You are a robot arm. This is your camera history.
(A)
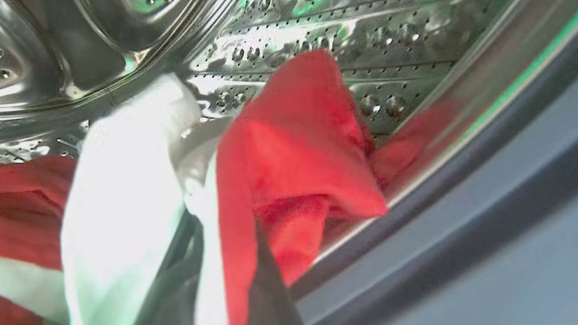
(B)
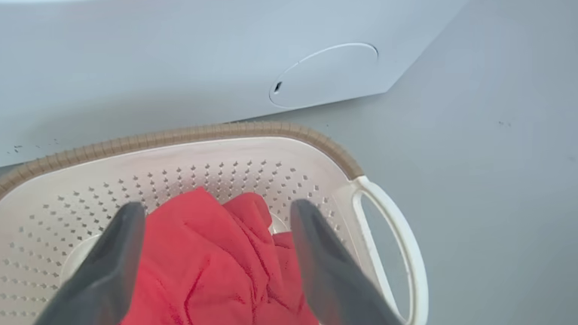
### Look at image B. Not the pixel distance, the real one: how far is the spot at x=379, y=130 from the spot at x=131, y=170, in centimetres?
32.7 cm

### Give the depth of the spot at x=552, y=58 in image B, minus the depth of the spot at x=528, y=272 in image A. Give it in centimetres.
50.1 cm

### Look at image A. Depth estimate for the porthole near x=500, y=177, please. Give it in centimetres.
13.6 cm

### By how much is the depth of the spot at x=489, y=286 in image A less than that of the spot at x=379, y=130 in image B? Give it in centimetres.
37.6 cm

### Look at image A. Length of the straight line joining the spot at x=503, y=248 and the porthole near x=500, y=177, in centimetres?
2.4 cm

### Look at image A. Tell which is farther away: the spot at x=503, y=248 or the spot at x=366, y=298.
The spot at x=366, y=298

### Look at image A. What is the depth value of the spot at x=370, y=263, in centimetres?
15.6 cm

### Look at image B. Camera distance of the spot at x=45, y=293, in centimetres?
30.8 cm

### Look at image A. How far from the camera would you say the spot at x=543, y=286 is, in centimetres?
12.1 cm

